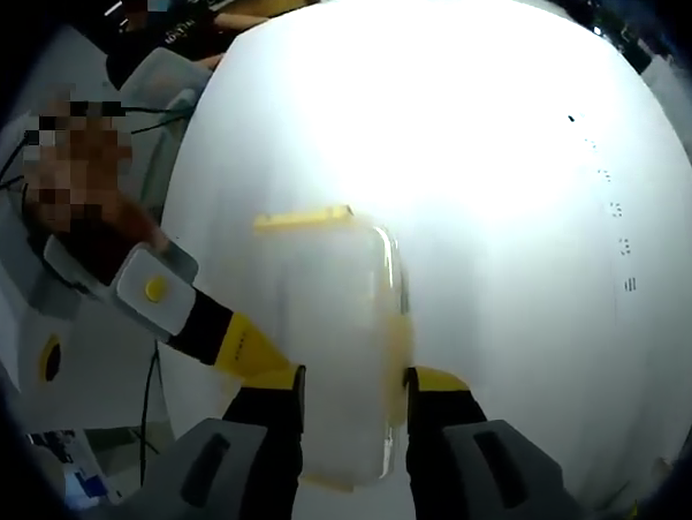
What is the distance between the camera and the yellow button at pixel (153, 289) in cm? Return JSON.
{"result_cm": 6.4}
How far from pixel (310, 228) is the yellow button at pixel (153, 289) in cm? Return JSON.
{"result_cm": 16.5}
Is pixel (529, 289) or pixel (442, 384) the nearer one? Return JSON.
{"result": "pixel (442, 384)"}
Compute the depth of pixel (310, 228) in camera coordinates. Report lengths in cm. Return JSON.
{"result_cm": 22.1}
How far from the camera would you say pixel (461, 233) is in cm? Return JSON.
{"result_cm": 18.6}
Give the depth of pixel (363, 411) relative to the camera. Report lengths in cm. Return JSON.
{"result_cm": 18.0}
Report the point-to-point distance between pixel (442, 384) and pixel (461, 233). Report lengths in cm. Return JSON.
{"result_cm": 13.7}
